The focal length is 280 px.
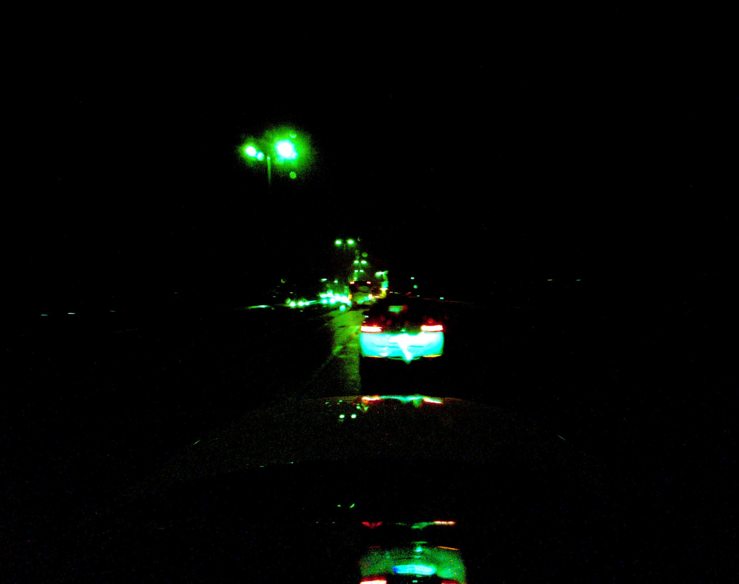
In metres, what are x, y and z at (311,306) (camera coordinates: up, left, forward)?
(-1.30, 5.28, 23.03)

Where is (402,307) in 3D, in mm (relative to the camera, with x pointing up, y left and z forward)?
(-316, -533, 5280)

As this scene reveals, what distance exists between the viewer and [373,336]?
17.0 feet

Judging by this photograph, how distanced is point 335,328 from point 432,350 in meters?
7.99

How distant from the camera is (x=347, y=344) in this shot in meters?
8.57

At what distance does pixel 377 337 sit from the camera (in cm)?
518

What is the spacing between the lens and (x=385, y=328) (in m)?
5.18

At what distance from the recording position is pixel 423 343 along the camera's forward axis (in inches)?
203

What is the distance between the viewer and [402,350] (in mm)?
5072

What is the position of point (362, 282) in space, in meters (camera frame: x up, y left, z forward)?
(0.94, 1.44, 31.62)

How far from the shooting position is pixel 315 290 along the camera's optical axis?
6932cm

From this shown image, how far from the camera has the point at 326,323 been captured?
584 inches

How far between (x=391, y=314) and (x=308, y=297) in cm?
6620

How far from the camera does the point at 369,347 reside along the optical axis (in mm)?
5155

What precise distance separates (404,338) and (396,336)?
0.15 m

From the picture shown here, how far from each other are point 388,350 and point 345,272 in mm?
40968

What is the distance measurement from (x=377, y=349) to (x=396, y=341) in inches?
15.0
